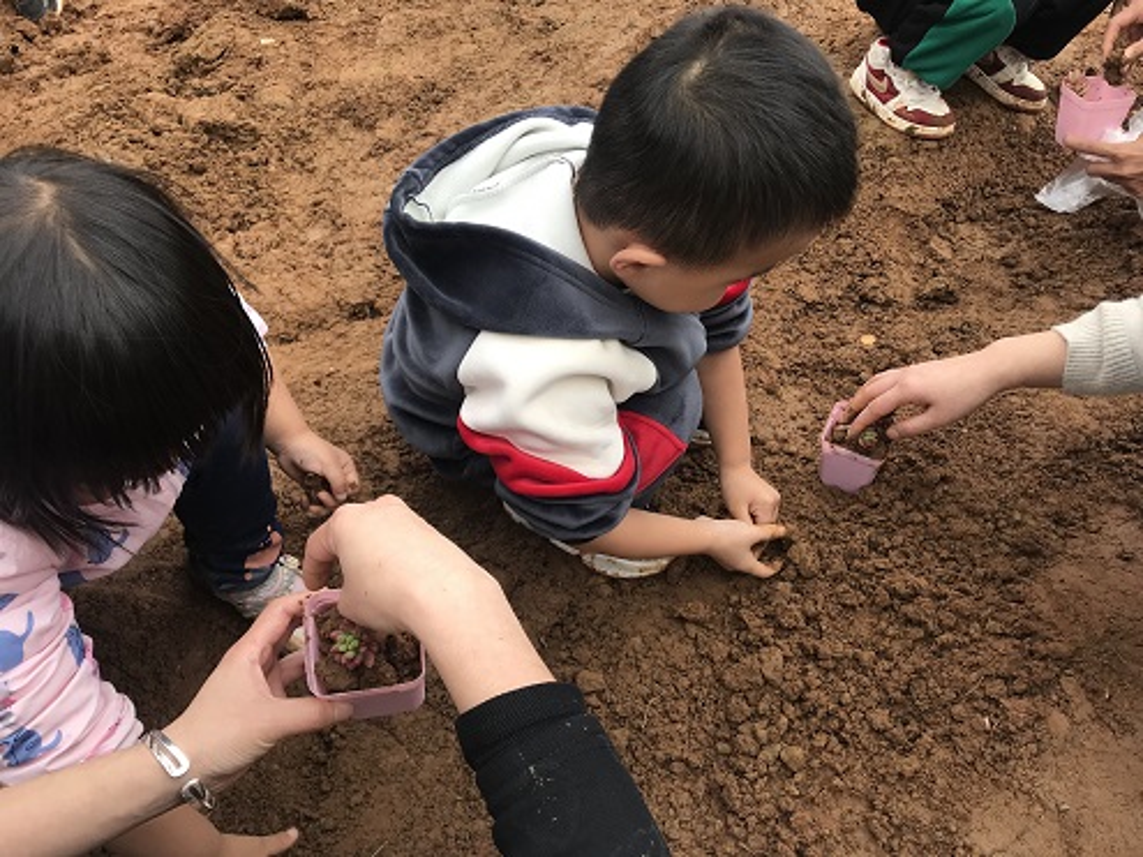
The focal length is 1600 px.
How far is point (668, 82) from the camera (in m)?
0.969
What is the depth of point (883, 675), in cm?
116.4
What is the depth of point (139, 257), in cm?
85.9
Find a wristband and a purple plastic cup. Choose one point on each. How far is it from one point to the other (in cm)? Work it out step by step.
Wristband: at (178, 770), depth: about 90.0 cm
Purple plastic cup: at (356, 698), depth: about 96.4 cm
Gap in the image plane: about 9.6 cm
Depth gap = 96.4 - 90.0 = 6.4 cm
Total distance = sqrt(gap in the image plane^2 + depth gap^2) = sqrt(9.6^2 + 6.4^2) = 11.5 cm
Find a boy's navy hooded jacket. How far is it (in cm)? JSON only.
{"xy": [534, 333], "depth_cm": 103.1}
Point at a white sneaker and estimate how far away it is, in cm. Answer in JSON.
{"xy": [606, 560], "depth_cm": 120.3}
